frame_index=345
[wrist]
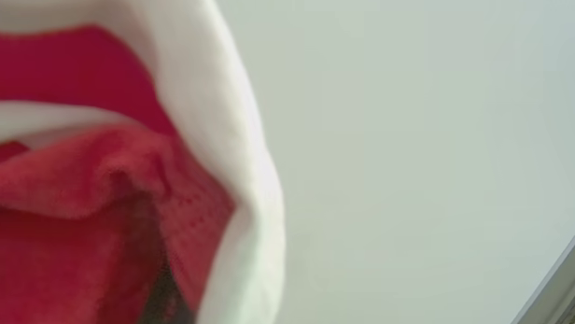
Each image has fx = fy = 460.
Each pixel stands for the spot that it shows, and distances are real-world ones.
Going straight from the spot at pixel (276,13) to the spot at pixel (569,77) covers 60.4 centimetres.
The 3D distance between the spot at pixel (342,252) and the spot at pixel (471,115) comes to 28.6 centimetres.
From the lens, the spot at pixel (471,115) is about 79.1 centimetres away.
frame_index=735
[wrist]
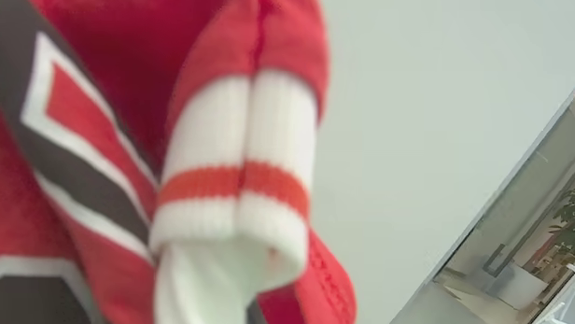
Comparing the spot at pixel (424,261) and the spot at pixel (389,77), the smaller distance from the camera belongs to the spot at pixel (389,77).
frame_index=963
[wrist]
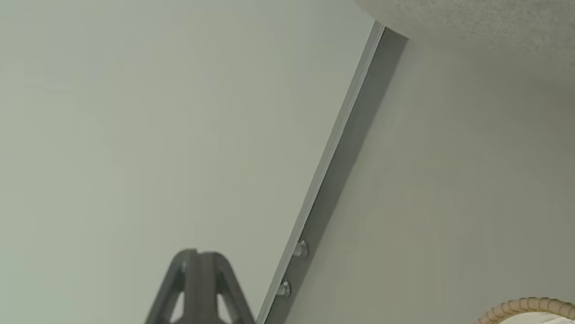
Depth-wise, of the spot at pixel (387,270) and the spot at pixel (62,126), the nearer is the spot at pixel (62,126).
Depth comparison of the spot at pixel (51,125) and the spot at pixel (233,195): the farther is the spot at pixel (233,195).
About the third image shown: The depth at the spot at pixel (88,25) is 60.8 centimetres.
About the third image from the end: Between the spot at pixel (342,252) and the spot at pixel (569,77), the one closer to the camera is the spot at pixel (342,252).
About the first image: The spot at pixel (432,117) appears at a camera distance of 74.6 centimetres.
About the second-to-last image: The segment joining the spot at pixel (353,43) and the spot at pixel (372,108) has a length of 12.1 centimetres.
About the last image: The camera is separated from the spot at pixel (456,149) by 67.5 centimetres.
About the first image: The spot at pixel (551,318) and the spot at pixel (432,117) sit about 353.5 centimetres from each other.
